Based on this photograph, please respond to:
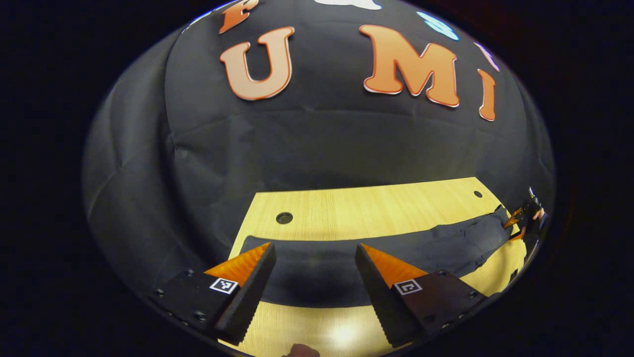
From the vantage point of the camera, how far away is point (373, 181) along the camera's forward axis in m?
0.618

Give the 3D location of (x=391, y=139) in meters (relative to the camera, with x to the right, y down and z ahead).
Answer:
(0.260, -0.173, 0.492)

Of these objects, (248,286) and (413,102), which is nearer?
(248,286)

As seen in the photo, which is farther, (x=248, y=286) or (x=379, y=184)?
(x=379, y=184)

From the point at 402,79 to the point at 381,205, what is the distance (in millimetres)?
494

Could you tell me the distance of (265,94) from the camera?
16.21 inches

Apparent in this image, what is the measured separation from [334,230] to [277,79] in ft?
1.802

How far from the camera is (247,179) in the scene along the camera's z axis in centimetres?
61.5

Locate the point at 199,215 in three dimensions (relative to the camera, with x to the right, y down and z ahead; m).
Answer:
(-0.567, 0.182, 0.593)

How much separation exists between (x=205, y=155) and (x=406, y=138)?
770mm

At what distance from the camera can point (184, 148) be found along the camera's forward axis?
457mm

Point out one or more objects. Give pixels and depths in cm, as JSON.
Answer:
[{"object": "jeans", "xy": [317, 271], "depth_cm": 31.2}, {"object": "table", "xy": [367, 208], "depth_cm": 51.6}]

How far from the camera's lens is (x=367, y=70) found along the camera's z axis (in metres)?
0.344

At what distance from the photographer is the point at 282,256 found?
1.154 feet

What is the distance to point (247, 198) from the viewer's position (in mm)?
668

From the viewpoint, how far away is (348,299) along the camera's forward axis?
0.789 ft

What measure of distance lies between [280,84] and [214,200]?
62.1 centimetres
